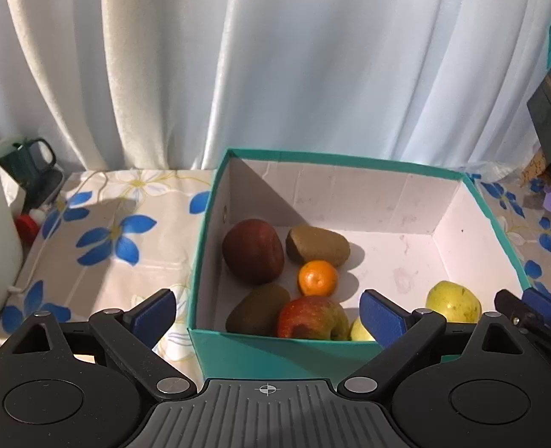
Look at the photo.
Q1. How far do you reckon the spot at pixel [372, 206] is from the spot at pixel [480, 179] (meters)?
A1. 0.333 m.

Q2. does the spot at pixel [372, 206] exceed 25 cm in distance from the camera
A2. Yes.

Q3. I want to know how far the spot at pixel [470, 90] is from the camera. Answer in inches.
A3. 16.7 in.

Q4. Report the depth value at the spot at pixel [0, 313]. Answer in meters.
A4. 0.252 m.

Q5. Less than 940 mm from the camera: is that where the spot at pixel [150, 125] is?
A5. Yes.

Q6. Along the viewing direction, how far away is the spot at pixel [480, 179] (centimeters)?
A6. 52.7 cm.

